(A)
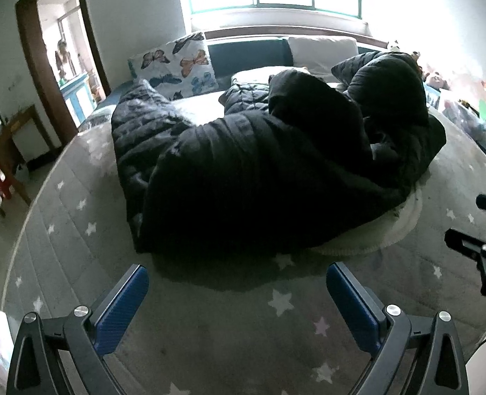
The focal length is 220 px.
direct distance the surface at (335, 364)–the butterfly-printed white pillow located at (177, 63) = 1654 millimeters
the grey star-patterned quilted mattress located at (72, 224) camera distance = 240 millimeters
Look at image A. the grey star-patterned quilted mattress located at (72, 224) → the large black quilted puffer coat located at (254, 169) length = 282 millimeters
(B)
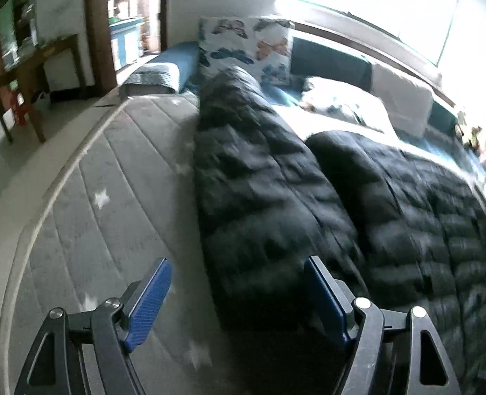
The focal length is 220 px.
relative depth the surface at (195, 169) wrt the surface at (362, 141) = -48 millimeters
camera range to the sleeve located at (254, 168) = 184 millimeters
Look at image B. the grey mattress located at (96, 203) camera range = 200 millimeters
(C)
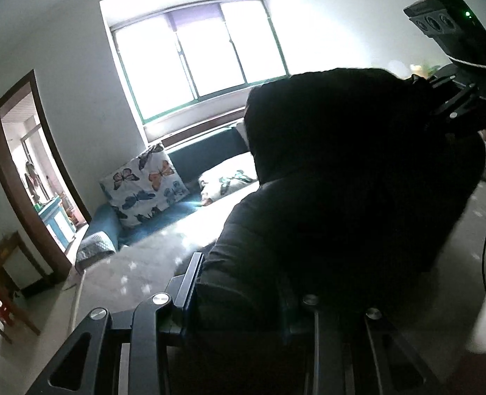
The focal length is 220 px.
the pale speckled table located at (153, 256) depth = 489 millimeters
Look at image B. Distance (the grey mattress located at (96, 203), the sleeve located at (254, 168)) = 178 millimeters
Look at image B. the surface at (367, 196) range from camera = 184 millimeters
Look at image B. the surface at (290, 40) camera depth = 1074 millimeters
